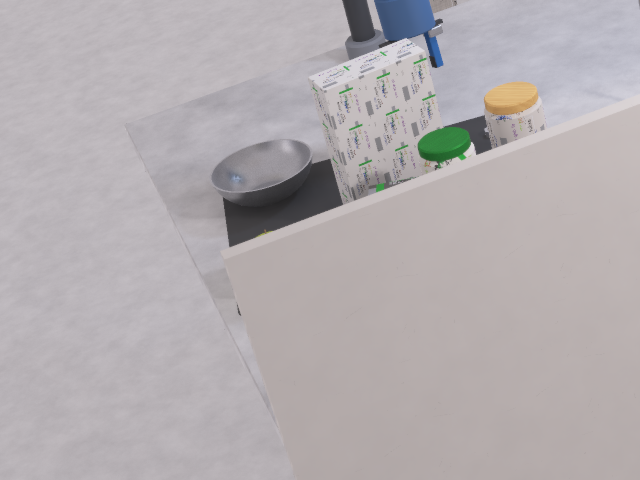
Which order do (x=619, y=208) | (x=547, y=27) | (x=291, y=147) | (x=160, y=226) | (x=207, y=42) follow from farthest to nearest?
(x=207, y=42) → (x=160, y=226) → (x=547, y=27) → (x=291, y=147) → (x=619, y=208)

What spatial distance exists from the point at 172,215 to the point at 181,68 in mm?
2867

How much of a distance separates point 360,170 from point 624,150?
23.31 inches

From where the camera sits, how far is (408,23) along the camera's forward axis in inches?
89.93

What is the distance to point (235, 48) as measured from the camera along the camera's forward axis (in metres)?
5.222

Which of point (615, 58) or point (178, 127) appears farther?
point (178, 127)

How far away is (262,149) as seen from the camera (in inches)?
94.74

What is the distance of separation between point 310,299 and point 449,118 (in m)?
0.881

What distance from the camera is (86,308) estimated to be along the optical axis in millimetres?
3954

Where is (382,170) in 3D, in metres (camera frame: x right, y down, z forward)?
(0.087, -0.097, 2.188)

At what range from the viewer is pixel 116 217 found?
4356 millimetres

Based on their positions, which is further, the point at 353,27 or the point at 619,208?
the point at 353,27

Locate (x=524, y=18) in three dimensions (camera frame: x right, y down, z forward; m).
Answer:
(0.349, -0.378, 2.689)

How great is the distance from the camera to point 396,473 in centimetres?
173.3

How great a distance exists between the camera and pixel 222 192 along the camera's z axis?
230.0 cm

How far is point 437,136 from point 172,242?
2.149 metres

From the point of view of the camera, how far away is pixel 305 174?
230.5 cm
